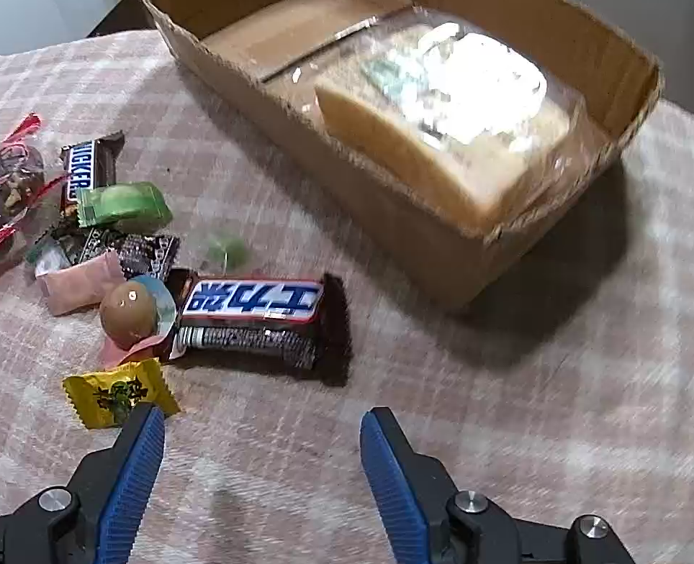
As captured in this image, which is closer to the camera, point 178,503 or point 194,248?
point 178,503

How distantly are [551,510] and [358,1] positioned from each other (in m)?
0.322

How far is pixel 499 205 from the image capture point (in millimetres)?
161

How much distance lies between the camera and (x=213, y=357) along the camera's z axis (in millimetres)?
176

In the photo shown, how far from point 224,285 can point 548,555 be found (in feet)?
0.478

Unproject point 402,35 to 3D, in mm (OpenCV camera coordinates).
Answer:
(32, -121, 195)

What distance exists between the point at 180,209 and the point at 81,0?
0.574 m

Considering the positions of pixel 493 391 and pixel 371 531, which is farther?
pixel 493 391

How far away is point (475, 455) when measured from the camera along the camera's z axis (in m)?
0.156

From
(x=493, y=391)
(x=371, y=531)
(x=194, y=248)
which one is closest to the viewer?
(x=371, y=531)

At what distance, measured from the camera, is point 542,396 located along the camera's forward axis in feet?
0.544

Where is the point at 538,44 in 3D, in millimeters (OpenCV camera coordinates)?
(120, -139, 220)

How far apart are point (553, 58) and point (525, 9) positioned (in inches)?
1.28

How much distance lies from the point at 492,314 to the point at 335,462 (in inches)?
3.49

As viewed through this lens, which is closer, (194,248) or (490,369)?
(490,369)

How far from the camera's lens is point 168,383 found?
0.561 ft

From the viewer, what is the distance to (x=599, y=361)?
0.170 m

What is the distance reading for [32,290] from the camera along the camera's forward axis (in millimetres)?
193

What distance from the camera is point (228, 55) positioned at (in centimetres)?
25.1

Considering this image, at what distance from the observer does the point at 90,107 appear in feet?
0.826

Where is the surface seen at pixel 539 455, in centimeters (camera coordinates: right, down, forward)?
(7.9, 6.6, 15.5)

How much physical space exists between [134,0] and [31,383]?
779 millimetres

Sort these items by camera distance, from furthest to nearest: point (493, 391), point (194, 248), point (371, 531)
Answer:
point (194, 248)
point (493, 391)
point (371, 531)
